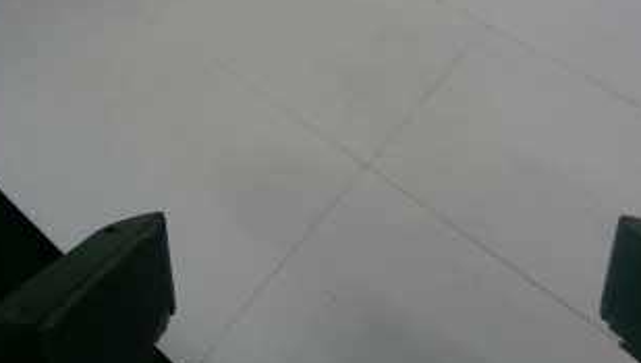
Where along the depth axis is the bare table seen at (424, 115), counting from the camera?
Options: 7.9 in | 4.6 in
7.9 in

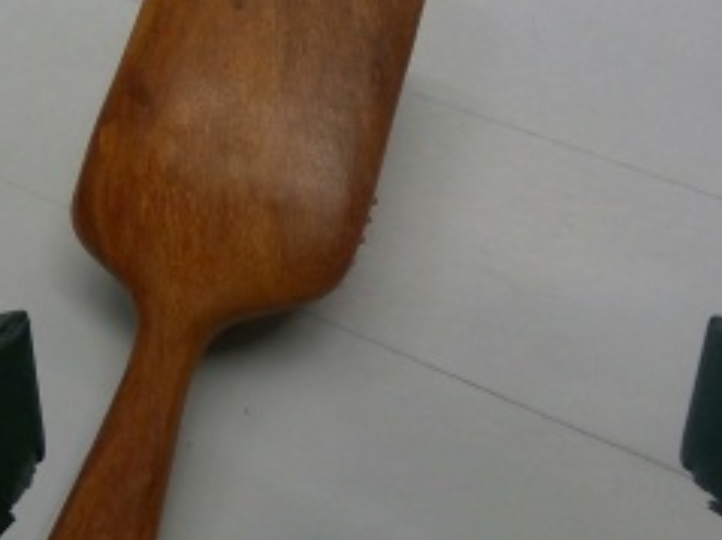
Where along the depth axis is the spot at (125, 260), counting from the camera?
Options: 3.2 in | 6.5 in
6.5 in

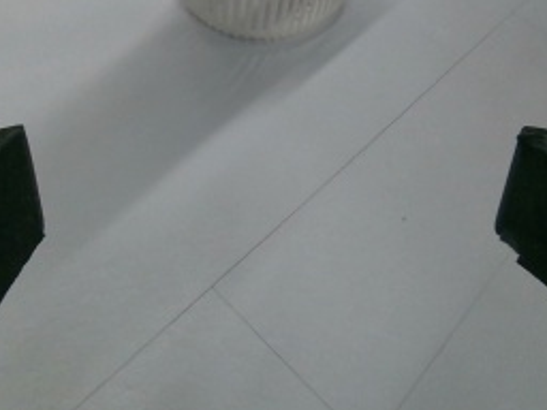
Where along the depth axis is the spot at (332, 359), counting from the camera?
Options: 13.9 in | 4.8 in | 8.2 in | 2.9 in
8.2 in

